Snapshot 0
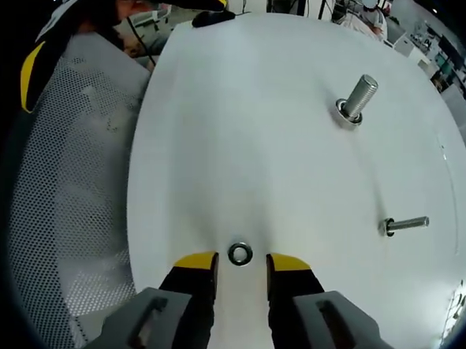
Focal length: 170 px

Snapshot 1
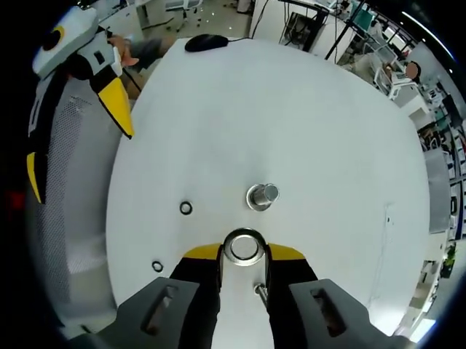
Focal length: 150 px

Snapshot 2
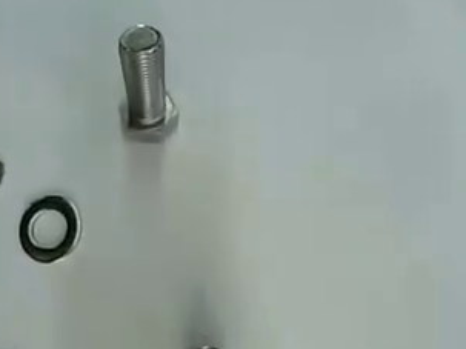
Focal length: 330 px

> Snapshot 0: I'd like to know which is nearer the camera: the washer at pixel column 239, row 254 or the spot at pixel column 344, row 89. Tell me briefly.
The washer at pixel column 239, row 254 is in front.
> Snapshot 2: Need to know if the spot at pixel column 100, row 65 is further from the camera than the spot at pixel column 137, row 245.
yes
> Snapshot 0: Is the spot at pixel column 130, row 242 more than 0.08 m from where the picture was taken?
yes
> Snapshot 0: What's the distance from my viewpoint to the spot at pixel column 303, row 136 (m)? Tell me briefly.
It's about 0.147 m away.
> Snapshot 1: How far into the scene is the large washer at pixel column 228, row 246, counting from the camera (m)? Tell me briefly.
Its depth is about 0.123 m.
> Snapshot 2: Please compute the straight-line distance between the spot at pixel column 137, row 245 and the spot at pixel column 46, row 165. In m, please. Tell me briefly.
That's roughly 0.069 m.
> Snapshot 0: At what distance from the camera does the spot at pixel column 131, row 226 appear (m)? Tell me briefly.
The depth is 0.133 m.
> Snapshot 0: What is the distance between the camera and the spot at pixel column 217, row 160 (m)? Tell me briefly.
Maybe 0.146 m.
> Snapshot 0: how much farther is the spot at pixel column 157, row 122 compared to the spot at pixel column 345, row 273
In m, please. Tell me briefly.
Just about 0.068 m.
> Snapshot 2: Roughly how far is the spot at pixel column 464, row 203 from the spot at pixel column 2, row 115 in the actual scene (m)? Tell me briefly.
Somewhere around 0.325 m.
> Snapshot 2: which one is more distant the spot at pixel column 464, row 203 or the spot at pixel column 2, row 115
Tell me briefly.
My answer is the spot at pixel column 464, row 203.
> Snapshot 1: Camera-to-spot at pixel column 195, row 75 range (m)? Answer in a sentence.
The camera is 0.251 m from the spot at pixel column 195, row 75.
